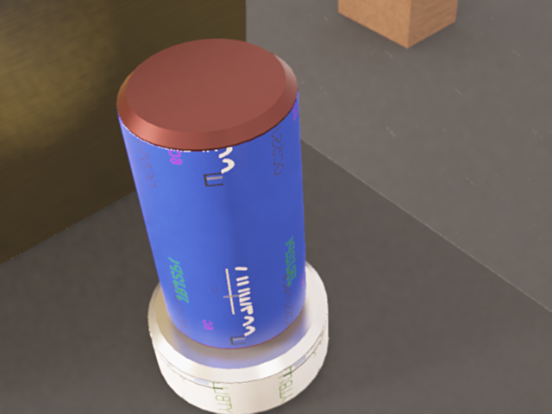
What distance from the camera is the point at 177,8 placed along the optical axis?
0.40 m

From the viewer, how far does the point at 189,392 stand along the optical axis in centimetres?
34.7

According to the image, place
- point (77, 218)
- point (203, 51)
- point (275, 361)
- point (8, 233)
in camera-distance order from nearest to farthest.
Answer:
point (203, 51) → point (275, 361) → point (8, 233) → point (77, 218)

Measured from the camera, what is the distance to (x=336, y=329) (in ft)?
1.26

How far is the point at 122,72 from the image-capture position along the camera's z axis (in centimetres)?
40.0

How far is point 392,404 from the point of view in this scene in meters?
0.35

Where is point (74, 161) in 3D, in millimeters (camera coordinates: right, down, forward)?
(-110, -25, 417)

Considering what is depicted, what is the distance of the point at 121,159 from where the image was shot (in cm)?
44.1

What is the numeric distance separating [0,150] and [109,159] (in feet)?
0.23

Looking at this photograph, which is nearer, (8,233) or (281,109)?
(281,109)

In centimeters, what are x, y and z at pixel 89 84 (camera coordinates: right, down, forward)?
(-9.6, -6.3, 39.0)

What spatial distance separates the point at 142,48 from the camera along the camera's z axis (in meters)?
0.40

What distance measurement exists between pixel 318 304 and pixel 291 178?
0.292ft

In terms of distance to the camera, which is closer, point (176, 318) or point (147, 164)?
point (147, 164)

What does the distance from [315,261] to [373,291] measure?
0.04 meters

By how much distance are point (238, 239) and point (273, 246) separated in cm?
1.8

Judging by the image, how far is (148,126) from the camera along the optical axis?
259 mm
